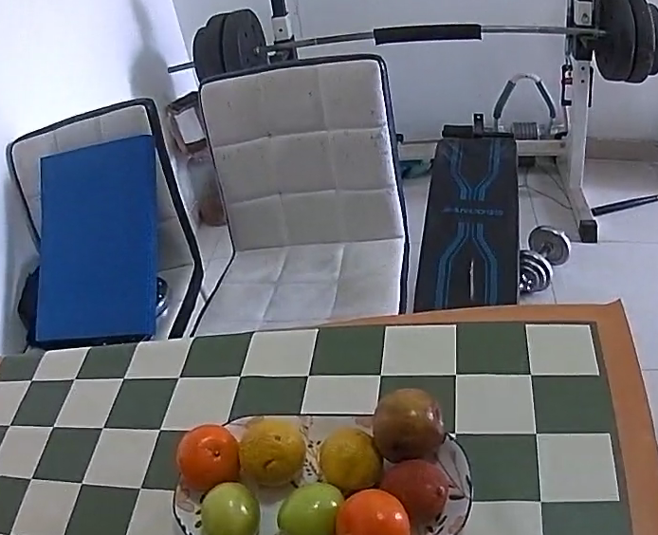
<question>depth from camera for the surface at (37, 447)
a. 2.16 metres b. 1.17 metres c. 0.34 metres d. 0.63 metres</question>
<answer>d.</answer>
<question>From this vantage point, how far off is the surface at (606, 19)?
a. 0.39 metres b. 0.80 metres c. 0.19 metres d. 1.63 metres</question>
<answer>d.</answer>
<question>What's the camera's distance to the surface at (264, 277)?
a. 0.64 metres b. 0.45 metres c. 1.29 metres d. 0.91 metres</question>
<answer>c.</answer>
<question>Looking at this photo, what's the depth of the surface at (282, 348)?
a. 0.68 metres b. 0.43 metres c. 1.07 metres d. 1.70 metres</question>
<answer>a.</answer>
<question>Find the distance between the surface at (236, 338) and the camera.
a. 0.41 metres b. 0.71 metres c. 1.21 metres d. 2.07 metres</question>
<answer>b.</answer>
<question>If I'm looking through this camera, how far away is the surface at (562, 300)?
a. 1.69 metres b. 0.78 metres c. 7.95 metres d. 3.66 metres</question>
<answer>a.</answer>
<question>Estimate the camera's range to the surface at (25, 292).
a. 1.31 metres b. 0.72 metres</question>
<answer>a.</answer>
